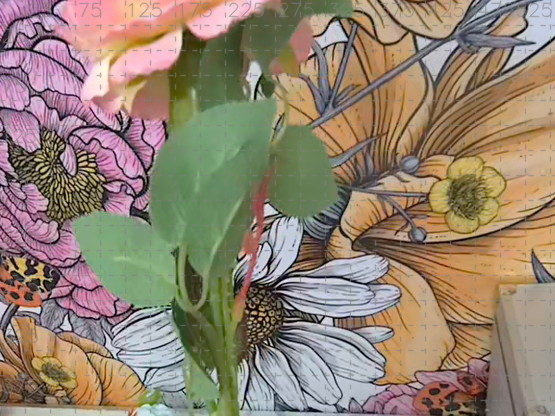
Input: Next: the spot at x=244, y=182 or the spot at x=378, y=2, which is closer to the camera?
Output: the spot at x=244, y=182
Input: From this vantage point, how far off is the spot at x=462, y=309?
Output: 21.9 in
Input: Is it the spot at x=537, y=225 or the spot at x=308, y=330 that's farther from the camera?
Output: the spot at x=308, y=330
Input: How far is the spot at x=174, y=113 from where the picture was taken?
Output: 7.1 in
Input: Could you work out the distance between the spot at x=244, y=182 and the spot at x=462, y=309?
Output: 17.4 in
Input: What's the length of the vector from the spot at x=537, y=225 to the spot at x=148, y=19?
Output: 17.2 in
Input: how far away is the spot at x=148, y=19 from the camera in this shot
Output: 6.2 in
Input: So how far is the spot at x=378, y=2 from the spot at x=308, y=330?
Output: 12.1 in
